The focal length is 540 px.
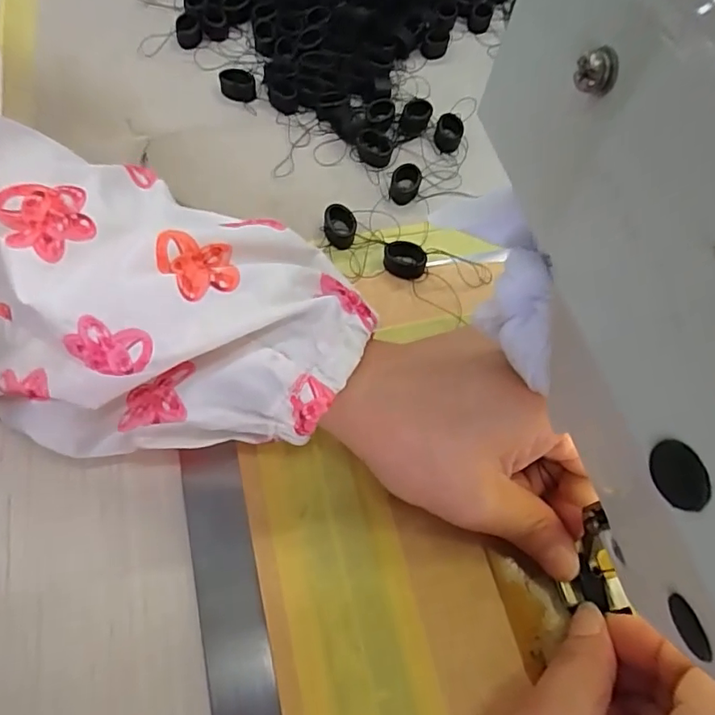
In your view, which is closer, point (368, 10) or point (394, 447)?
point (394, 447)

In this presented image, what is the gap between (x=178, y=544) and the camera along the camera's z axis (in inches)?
7.92

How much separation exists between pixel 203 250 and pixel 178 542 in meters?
0.109

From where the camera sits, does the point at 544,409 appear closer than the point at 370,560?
Yes

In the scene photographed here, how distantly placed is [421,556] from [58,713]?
130 millimetres

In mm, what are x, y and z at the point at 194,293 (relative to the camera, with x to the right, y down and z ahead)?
(-51, -20, 169)

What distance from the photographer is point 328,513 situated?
0.674 ft

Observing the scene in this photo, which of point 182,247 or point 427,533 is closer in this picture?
point 182,247

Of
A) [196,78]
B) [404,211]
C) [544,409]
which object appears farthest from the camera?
[196,78]

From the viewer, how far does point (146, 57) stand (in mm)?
308

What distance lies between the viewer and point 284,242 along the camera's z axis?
0.199 meters

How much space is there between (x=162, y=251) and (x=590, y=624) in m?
0.189

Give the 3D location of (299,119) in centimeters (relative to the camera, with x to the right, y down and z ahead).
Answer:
(-3.2, -13.2, 29.8)

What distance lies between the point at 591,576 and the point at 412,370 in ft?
0.329

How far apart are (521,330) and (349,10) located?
27.2 centimetres

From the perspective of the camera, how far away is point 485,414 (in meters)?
0.173

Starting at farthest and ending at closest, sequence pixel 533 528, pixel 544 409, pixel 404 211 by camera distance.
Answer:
1. pixel 404 211
2. pixel 533 528
3. pixel 544 409

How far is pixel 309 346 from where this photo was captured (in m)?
0.175

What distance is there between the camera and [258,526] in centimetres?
20.1

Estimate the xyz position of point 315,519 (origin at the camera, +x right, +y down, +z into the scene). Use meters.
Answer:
(-0.016, 0.062, 0.204)

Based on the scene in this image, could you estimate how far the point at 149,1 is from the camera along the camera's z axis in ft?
1.070

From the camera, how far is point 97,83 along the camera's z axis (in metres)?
0.293

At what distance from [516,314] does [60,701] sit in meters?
0.189
